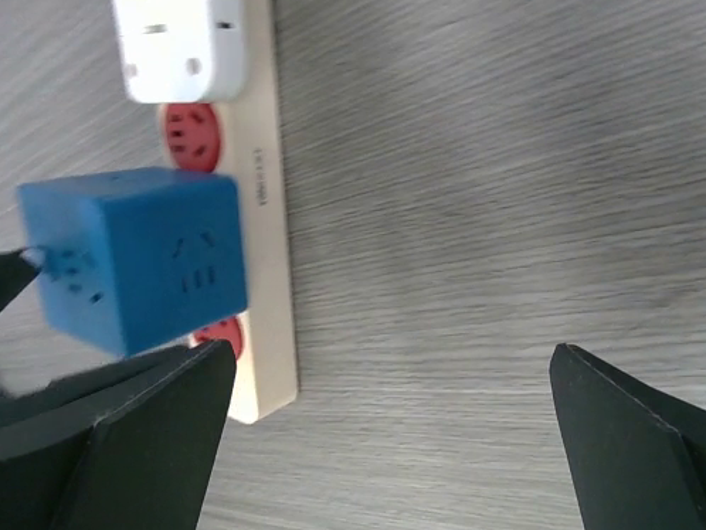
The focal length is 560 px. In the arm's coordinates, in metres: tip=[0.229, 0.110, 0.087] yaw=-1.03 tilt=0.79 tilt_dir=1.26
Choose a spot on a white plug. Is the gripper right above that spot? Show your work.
White plug: pixel (177, 2)
Going straight down, the gripper lands at: (501, 282)
Gap right in the picture ≈ -0.105 m
Gap up in the picture ≈ 0.097 m
Picture right, in the arm's axes = (cos(yaw), sin(yaw)) = (cos(-1.03), sin(-1.03)) = (0.515, -0.857)
Picture up, in the arm's axes = (-sin(yaw), cos(yaw)) = (0.857, 0.515)
Move = gap right × picture right + gap up × picture up = -0.105 × (0.515, -0.857) + 0.097 × (0.857, 0.515) = (0.029, 0.140) m
Target = tip + move = (0.229, 0.110) + (0.029, 0.140) = (0.258, 0.250) m
Length of the move = √(0.029² + 0.140²) = 0.143 m
Lined up (within 0.02 m)? 0.143 ≥ 0.02, so no
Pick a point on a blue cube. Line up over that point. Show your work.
Blue cube: pixel (139, 243)
Going straight down, the gripper lands at: (501, 282)
Gap right in the picture ≈ -0.101 m
Gap up in the picture ≈ 0.016 m
Picture right, in the arm's axes = (cos(yaw), sin(yaw)) = (cos(-1.03), sin(-1.03)) = (0.515, -0.857)
Picture up, in the arm's axes = (-sin(yaw), cos(yaw)) = (0.857, 0.515)
Move = gap right × picture right + gap up × picture up = -0.101 × (0.515, -0.857) + 0.016 × (0.857, 0.515) = (-0.038, 0.095) m
Target = tip + move = (0.229, 0.110) + (-0.038, 0.095) = (0.191, 0.205) m
Length of the move = √((-0.038)² + 0.095²) = 0.102 m
Already lined up (within 0.02 m)? 0.102 ≥ 0.02, so no
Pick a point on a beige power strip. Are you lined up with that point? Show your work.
Beige power strip: pixel (265, 384)
Going straight down, the gripper lands at: (501, 282)
Gap right in the picture ≈ -0.107 m
Gap up in the picture ≈ -0.065 m
Picture right, in the arm's axes = (cos(yaw), sin(yaw)) = (cos(-1.03), sin(-1.03)) = (0.515, -0.857)
Picture up, in the arm's axes = (-sin(yaw), cos(yaw)) = (0.857, 0.515)
Move = gap right × picture right + gap up × picture up = -0.107 × (0.515, -0.857) + (-0.065) × (0.857, 0.515) = (-0.111, 0.058) m
Target = tip + move = (0.229, 0.110) + (-0.111, 0.058) = (0.118, 0.168) m
Length of the move = √((-0.111)² + 0.058²) = 0.125 m
Lined up (within 0.02 m)? 0.125 ≥ 0.02, so no
